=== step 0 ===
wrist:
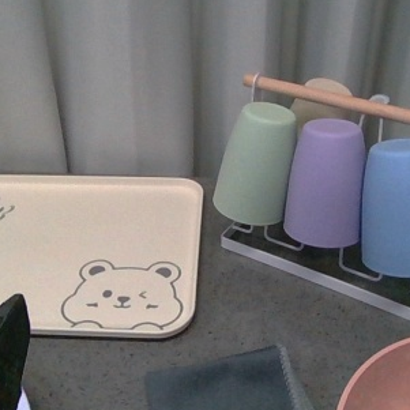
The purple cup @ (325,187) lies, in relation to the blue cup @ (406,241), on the left side of it in the image.
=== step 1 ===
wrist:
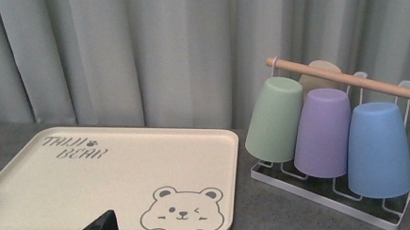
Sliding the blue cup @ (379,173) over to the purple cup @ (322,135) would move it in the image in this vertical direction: up.
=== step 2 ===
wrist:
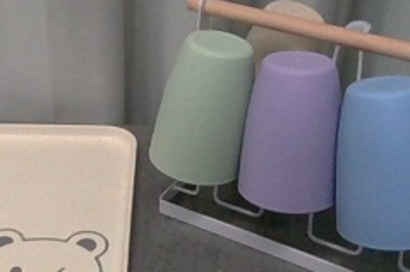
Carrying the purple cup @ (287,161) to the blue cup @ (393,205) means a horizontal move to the right in the frame.
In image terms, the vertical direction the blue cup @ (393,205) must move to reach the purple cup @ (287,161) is up.
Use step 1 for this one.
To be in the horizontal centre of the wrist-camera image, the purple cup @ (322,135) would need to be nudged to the left.
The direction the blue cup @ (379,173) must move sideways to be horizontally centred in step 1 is left.
